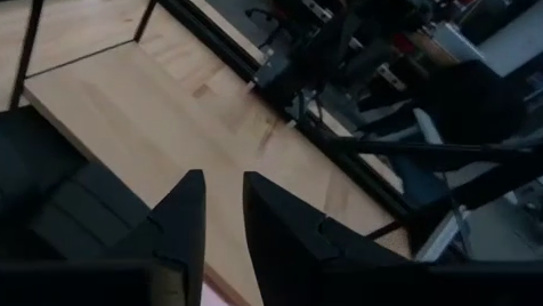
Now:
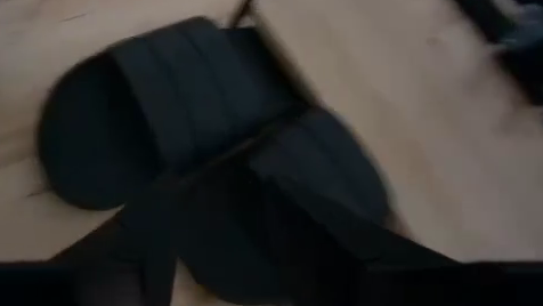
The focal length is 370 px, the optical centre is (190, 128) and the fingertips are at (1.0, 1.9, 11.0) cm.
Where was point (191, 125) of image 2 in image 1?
out of view
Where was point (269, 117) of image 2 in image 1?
[51, 183]
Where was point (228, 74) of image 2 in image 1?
out of view
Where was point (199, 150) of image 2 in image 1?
out of view
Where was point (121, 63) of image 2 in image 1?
out of view
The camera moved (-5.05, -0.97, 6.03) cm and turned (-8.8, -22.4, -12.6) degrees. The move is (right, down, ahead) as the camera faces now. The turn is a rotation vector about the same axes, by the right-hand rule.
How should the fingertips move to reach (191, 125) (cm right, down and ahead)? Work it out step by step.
Same point in image 1: out of view, so can't triangulate
Depth ≈ 22.2 cm
Right of the camera = (x - centre x) · depth / focal length = (191 - 190) · 22.2 / 370 = 0.1 cm
Down from the camera = (y - centre y) · depth / focal length = (125 - 128) · 22.2 / 370 = -0.2 cm
Offset = (right, down, depth) - fingertips = (0.1, -0.2, 22.2) - (1.0, 1.9, 11.0) = (-0.9, -2.1, 11.2) cm
Between the fingers? no
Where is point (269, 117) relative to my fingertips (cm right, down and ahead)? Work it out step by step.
Same point in image 1: (51, 183)
Lens distortion: small
With the camera's turn undone = (51, 183) rotated by (8.8, 22.4, 12.6) degrees = (199, 110)
Shift in x = 199 - 269 = -70 px
Pixels from centre = 199 - 190 = 9 px
Depth = (focal length · move right - pixels from centre · move ahead) / shift = (370 · (-5.05) - 9 · 6.03) / (-70) = (-1868.5 - 54.27) / (-70) = -1922.77 / (-70) = 27.5 cm
Right of the camera = (x - centre x) · depth / focal length = (269 - 190) · 27.5 / 370 = 5.9 cm
Down from the camera = (y - centre y) · depth / focal length = (117 - 128) · 27.5 / 370 = -0.8 cm
Offset = (right, down, depth) - fingertips = (5.9, -0.8, 27.5) - (1.0, 1.9, 11.0) = (4.9, -2.7, 16.5) cm
Between the fingers? no
